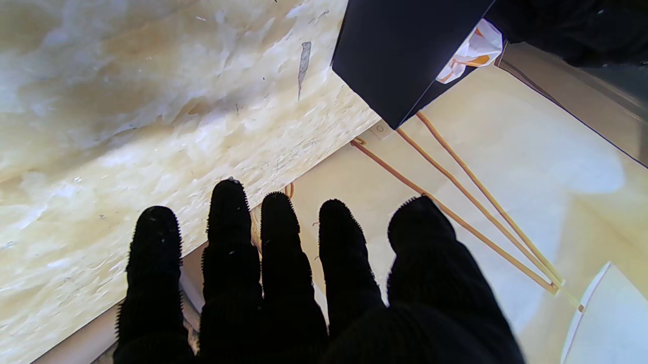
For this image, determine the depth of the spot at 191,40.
127 millimeters

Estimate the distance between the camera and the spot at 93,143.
136 millimeters

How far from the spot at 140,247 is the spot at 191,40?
95 millimeters

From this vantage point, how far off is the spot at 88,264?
224 millimeters

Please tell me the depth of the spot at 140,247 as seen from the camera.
90 millimeters

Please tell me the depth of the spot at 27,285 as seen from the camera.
191 millimeters

